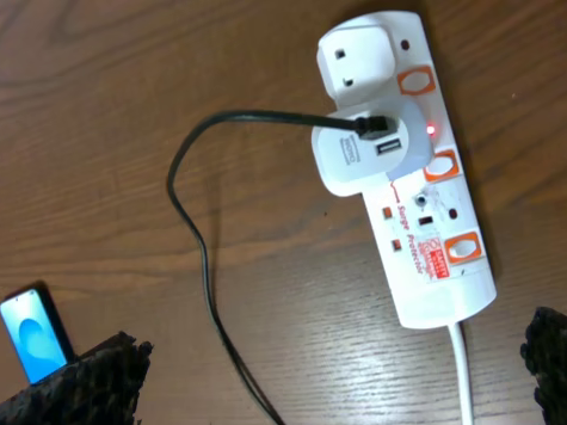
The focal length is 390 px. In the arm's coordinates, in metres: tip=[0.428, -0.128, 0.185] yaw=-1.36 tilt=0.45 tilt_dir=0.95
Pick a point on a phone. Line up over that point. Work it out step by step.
Phone: at (28, 309)
Where the gripper would land: (397, 242)
Gap right in the picture ≈ -0.381 m
Gap up in the picture ≈ -0.100 m
Picture right, in the arm's axes = (cos(yaw), sin(yaw)) = (cos(-1.36), sin(-1.36)) = (0.209, -0.978)
Picture up, in the arm's axes = (-sin(yaw), cos(yaw)) = (0.978, 0.209)
Move = gap right × picture right + gap up × picture up = -0.381 × (0.209, -0.978) + (-0.100) × (0.978, 0.209) = (-0.177, 0.352) m
Target = tip + move = (0.428, -0.128) + (-0.177, 0.352) = (0.251, 0.224) m
Length of the move = √((-0.177)² + 0.352²) = 0.394 m
Lined up before the move (within 0.02 m)? 0.394 ≥ 0.02, so no
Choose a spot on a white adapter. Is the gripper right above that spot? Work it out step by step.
White adapter: at (375, 60)
Where the gripper would land: (397, 242)
Gap right in the picture ≈ -0.016 m
Gap up in the picture ≈ 0.114 m
Picture right, in the arm's axes = (cos(yaw), sin(yaw)) = (cos(-1.36), sin(-1.36)) = (0.209, -0.978)
Picture up, in the arm's axes = (-sin(yaw), cos(yaw)) = (0.978, 0.209)
Move = gap right × picture right + gap up × picture up = -0.016 × (0.209, -0.978) + 0.114 × (0.978, 0.209) = (0.108, 0.039) m
Target = tip + move = (0.428, -0.128) + (0.108, 0.039) = (0.536, -0.089) m
Length of the move = √(0.108² + 0.039²) = 0.115 m
Lined up (within 0.02 m)? 0.115 ≥ 0.02, so no
